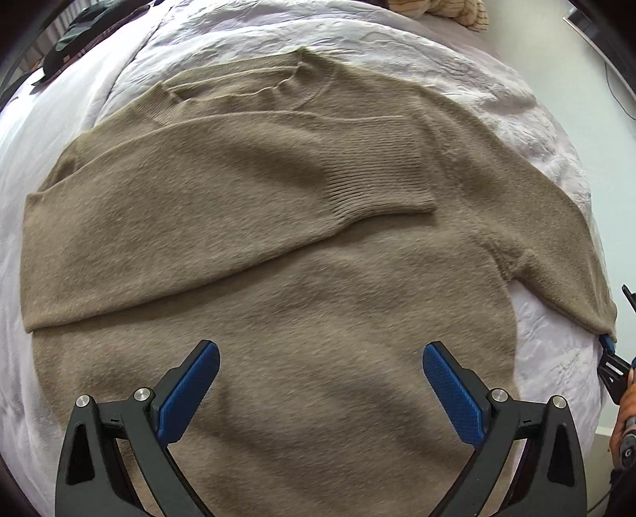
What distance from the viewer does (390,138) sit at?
0.149m

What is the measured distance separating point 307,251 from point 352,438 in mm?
108

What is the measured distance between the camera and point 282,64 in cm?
14.2

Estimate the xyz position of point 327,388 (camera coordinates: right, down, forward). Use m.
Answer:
(0.004, 0.061, 0.118)

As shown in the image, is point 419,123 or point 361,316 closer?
point 361,316

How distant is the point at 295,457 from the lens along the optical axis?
10.7cm

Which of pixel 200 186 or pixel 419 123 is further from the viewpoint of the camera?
pixel 419 123

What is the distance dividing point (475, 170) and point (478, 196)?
23 mm

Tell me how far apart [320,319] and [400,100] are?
17.3 centimetres

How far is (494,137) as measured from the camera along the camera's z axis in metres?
0.161

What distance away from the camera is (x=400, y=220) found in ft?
0.471

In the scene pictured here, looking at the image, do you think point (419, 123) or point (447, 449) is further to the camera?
point (419, 123)

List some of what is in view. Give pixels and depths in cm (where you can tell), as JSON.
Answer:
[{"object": "white bedspread", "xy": [548, 358]}, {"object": "olive-brown knit sweater", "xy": [278, 247], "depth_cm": 12.9}]

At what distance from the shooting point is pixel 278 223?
132 millimetres

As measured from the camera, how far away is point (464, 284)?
0.141 m

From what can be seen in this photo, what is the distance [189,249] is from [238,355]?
6.4 centimetres

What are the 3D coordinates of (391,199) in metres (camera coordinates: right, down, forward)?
(0.044, -0.045, 0.144)

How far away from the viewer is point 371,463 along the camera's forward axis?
0.109m
